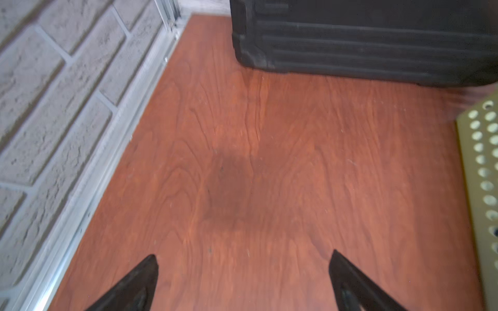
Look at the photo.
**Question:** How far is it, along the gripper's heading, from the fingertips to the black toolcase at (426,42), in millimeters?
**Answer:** ~183 mm.

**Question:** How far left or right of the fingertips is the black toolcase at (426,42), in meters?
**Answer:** Right: 0.217 m.

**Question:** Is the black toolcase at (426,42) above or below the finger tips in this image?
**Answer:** Above.

